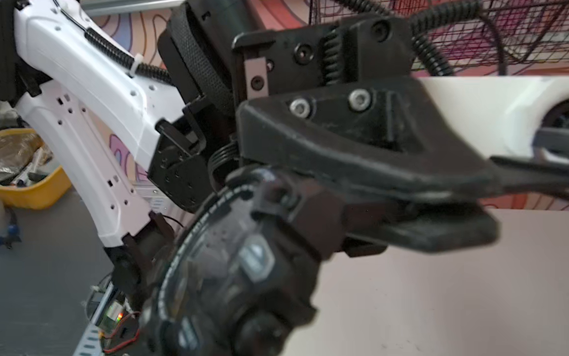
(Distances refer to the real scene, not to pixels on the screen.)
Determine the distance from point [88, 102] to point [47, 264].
around 0.417 m

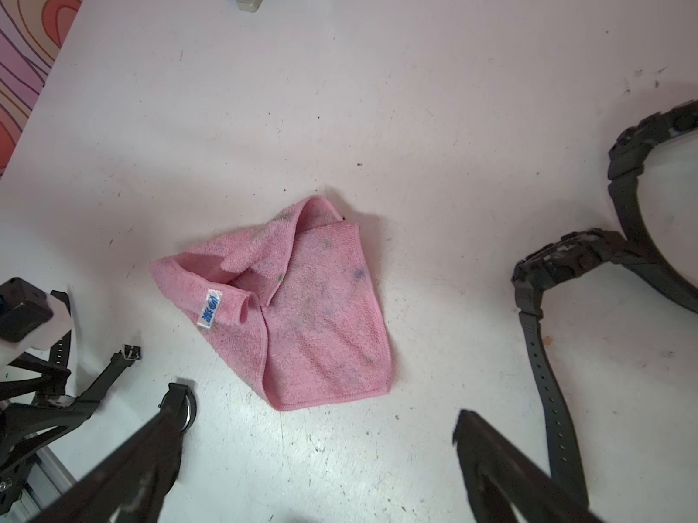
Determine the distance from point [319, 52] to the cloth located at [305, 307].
around 0.265 m

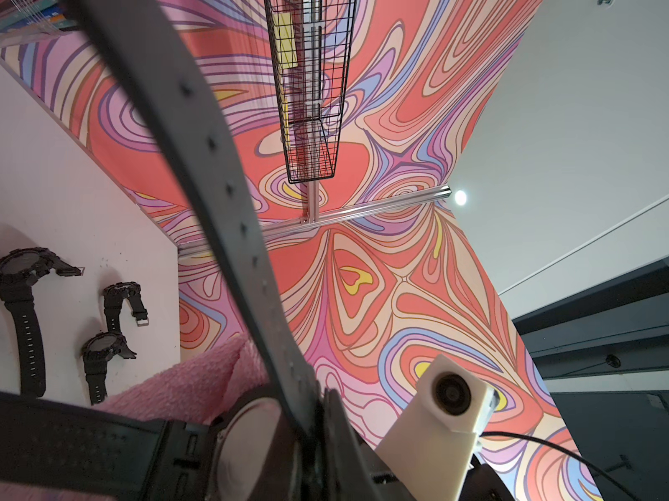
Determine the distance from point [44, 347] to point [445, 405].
around 0.462 m

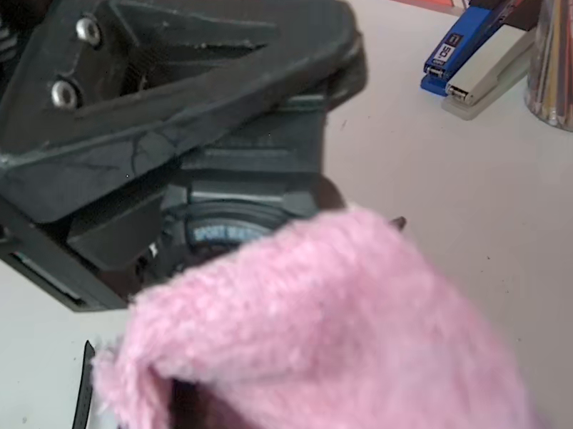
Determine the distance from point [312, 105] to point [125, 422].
around 0.073 m

